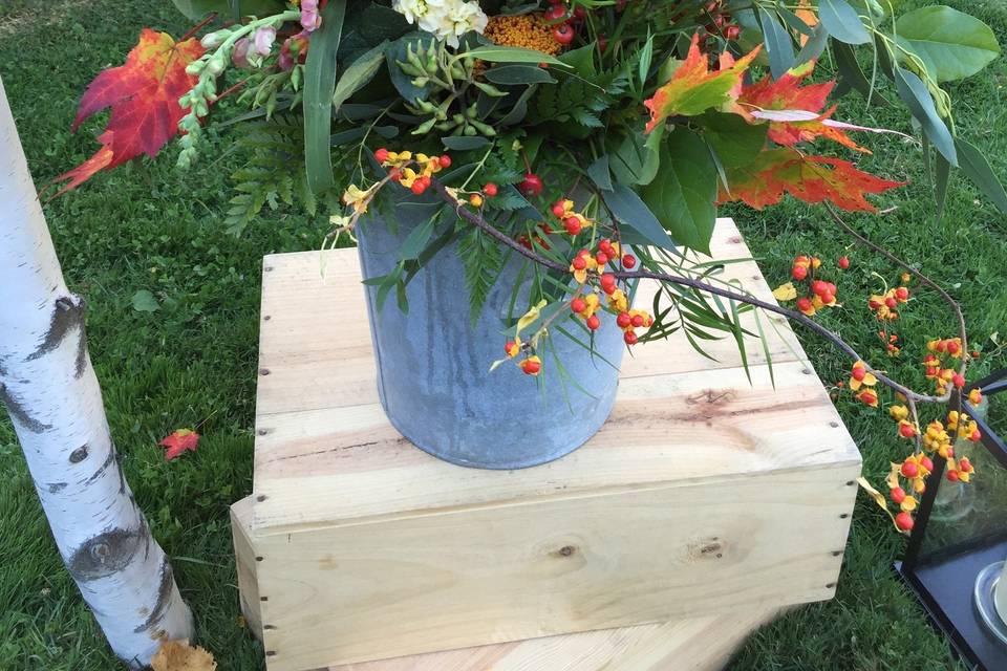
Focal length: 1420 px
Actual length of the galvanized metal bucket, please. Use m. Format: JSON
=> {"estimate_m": 0.240}
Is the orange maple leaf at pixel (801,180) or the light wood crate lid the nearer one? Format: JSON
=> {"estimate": "orange maple leaf"}
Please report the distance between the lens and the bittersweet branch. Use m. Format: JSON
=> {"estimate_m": 0.958}
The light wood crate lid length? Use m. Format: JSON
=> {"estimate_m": 0.529}
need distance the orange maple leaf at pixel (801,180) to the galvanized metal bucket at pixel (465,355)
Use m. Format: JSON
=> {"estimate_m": 0.301}
